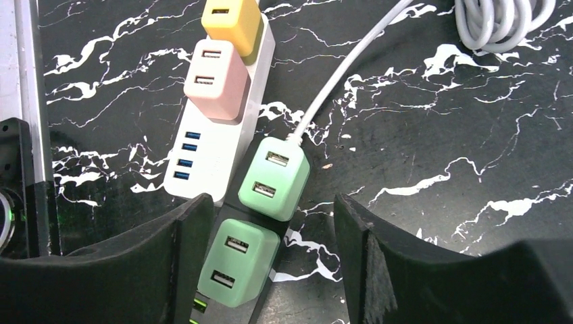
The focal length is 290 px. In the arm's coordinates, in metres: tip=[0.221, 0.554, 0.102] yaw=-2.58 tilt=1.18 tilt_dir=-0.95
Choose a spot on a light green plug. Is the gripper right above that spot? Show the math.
Light green plug: pixel (279, 169)
Going straight down, the gripper lands at: (273, 201)
Error right in the image ≈ 0.003 m
Error up in the image ≈ 0.017 m
Image right, in the arm's axes = (cos(yaw), sin(yaw)) = (cos(-2.58), sin(-2.58)) = (-0.846, -0.533)
Image up, in the arm's axes = (-sin(yaw), cos(yaw)) = (0.533, -0.846)
Move = error right × image right + error up × image up = 0.003 × (-0.846, -0.533) + 0.017 × (0.533, -0.846) = (0.007, -0.016) m
Goal = tip + move = (0.221, 0.554) + (0.007, -0.016) = (0.228, 0.538) m
Length of the move = √(0.007² + (-0.016)²) = 0.017 m
Lined up (within 0.02 m)? 0.017 < 0.02, so yes
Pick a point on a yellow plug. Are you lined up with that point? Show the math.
Yellow plug: pixel (232, 19)
Going straight down, the gripper lands at: (273, 201)
Error right in the image ≈ -0.026 m
Error up in the image ≈ 0.117 m
Image right, in the arm's axes = (cos(yaw), sin(yaw)) = (cos(-2.58), sin(-2.58)) = (-0.846, -0.533)
Image up, in the arm's axes = (-sin(yaw), cos(yaw)) = (0.533, -0.846)
Move = error right × image right + error up × image up = -0.026 × (-0.846, -0.533) + 0.117 × (0.533, -0.846) = (0.084, -0.085) m
Goal = tip + move = (0.221, 0.554) + (0.084, -0.085) = (0.305, 0.469) m
Length of the move = √(0.084² + (-0.085)²) = 0.120 m
Lined up (within 0.02 m)? 0.120 ≥ 0.02, so no
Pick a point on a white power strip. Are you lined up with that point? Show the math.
White power strip: pixel (219, 141)
Going straight down, the gripper lands at: (273, 201)
Error right in the image ≈ -0.047 m
Error up in the image ≈ 0.053 m
Image right, in the arm's axes = (cos(yaw), sin(yaw)) = (cos(-2.58), sin(-2.58)) = (-0.846, -0.533)
Image up, in the arm's axes = (-sin(yaw), cos(yaw)) = (0.533, -0.846)
Move = error right × image right + error up × image up = -0.047 × (-0.846, -0.533) + 0.053 × (0.533, -0.846) = (0.068, -0.020) m
Goal = tip + move = (0.221, 0.554) + (0.068, -0.020) = (0.289, 0.534) m
Length of the move = √(0.068² + (-0.020)²) = 0.071 m
Lined up (within 0.02 m)? 0.071 ≥ 0.02, so no
